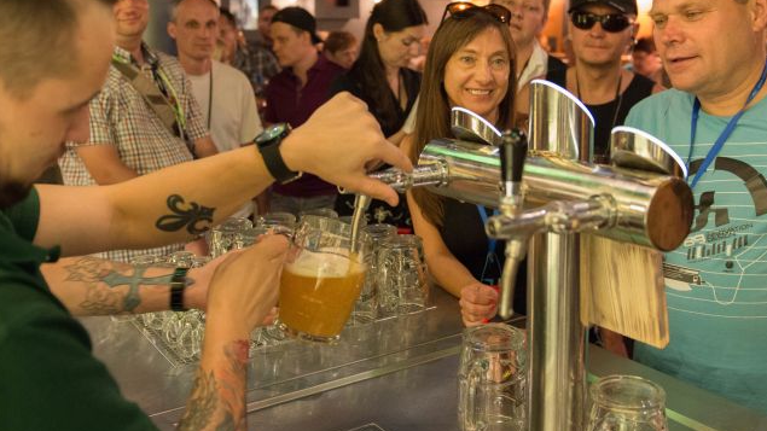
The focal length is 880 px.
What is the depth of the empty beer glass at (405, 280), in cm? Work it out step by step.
Edges: (397, 234), (404, 314)
True span ~ 16.5 cm
Span in pixels = sqrt((404 - 397)**2 + (314 - 234)**2) = 80 px
Depth = focal length * true span / span in pixels = 880 * 16.5 / 80 = 181.5 cm
